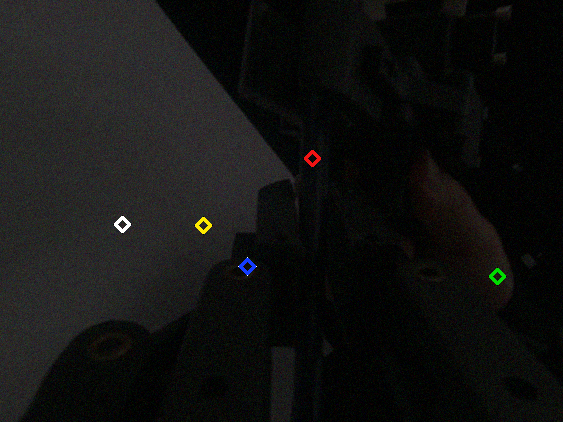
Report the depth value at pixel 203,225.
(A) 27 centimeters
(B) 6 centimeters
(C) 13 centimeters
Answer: A
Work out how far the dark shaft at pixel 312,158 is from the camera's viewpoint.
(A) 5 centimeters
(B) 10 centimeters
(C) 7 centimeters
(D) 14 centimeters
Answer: B
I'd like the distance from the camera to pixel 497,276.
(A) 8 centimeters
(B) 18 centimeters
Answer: B
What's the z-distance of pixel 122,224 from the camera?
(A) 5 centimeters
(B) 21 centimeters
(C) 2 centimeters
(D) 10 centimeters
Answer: B
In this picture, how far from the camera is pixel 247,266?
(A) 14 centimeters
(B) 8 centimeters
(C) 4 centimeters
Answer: B
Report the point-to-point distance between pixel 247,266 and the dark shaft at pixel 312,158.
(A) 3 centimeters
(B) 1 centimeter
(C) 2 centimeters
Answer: A
